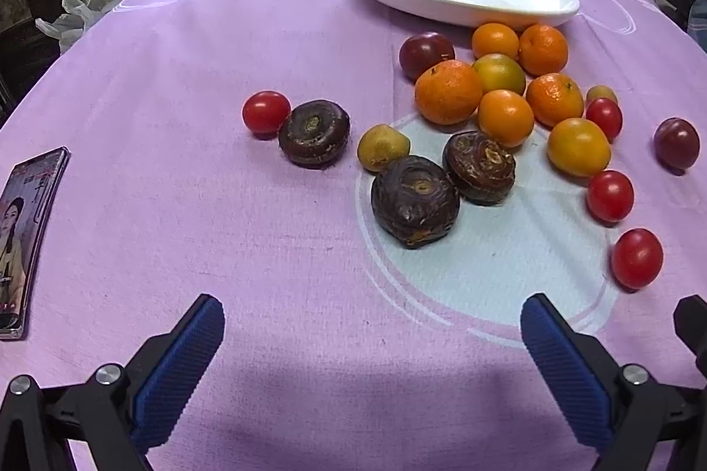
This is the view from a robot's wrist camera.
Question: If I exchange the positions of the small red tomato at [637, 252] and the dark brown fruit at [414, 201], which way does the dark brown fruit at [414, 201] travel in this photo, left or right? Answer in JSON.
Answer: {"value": "right"}

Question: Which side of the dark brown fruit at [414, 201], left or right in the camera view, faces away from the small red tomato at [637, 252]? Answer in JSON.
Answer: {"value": "left"}

